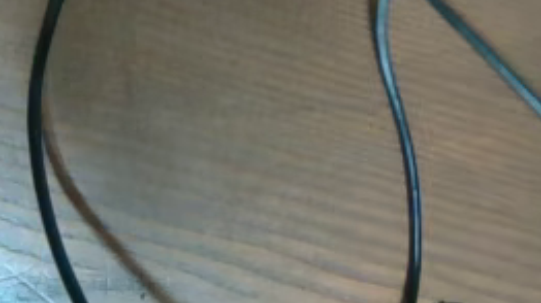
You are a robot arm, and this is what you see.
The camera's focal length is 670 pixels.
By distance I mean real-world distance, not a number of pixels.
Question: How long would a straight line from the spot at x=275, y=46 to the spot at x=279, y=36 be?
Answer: 0.5cm.

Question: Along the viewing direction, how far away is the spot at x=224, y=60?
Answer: 26.6cm.

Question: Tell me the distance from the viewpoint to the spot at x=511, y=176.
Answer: 30.9cm.

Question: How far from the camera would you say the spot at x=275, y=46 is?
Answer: 27.2cm.

